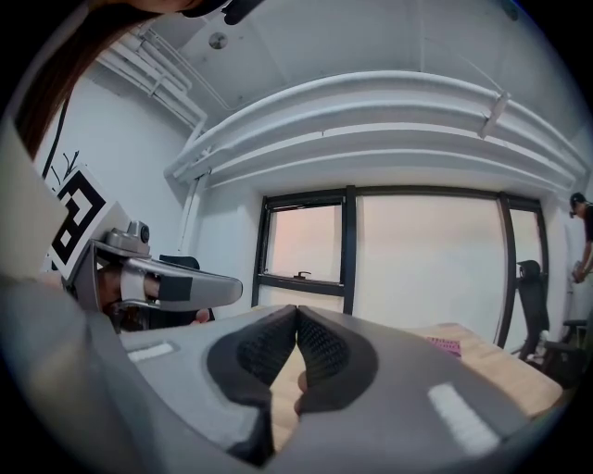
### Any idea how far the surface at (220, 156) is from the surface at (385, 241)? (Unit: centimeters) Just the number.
167.9

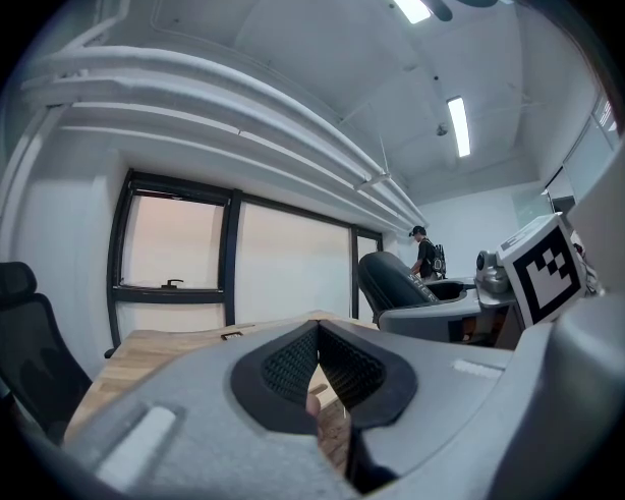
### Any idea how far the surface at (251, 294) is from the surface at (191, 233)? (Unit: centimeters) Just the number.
73.6

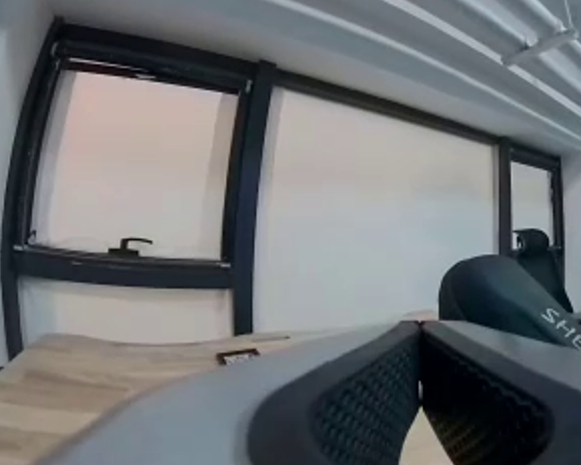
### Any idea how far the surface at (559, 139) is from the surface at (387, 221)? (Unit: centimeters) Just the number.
159.4

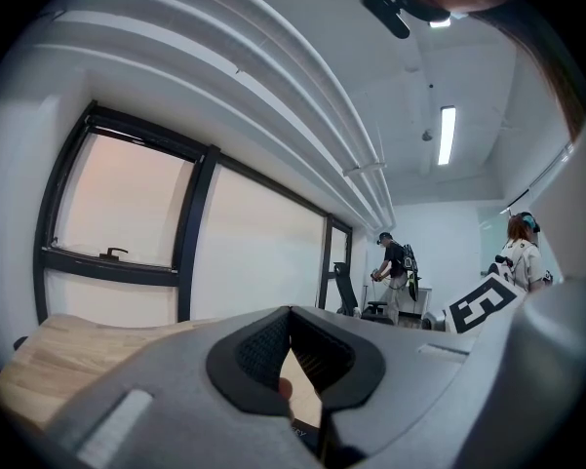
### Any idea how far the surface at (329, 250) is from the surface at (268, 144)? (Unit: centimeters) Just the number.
158.0

